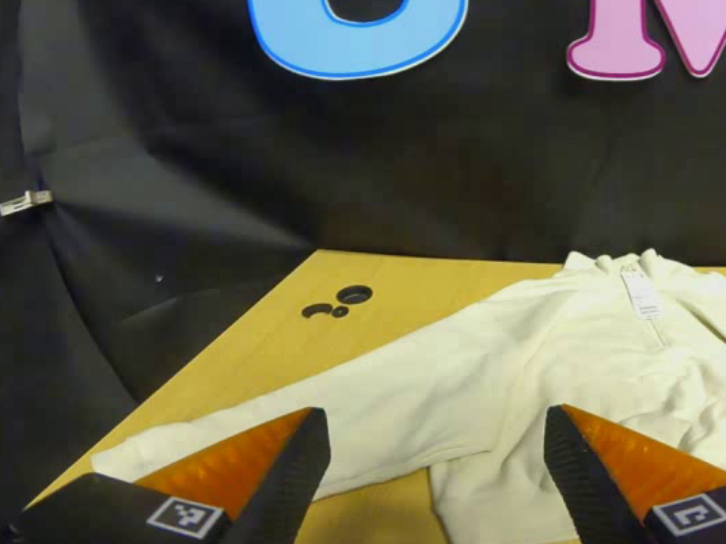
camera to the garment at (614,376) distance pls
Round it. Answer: 37cm
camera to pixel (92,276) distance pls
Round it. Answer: 69cm
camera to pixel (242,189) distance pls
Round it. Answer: 69cm
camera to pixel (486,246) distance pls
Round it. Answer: 63cm
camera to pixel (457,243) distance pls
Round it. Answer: 65cm
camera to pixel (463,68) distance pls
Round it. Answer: 44cm
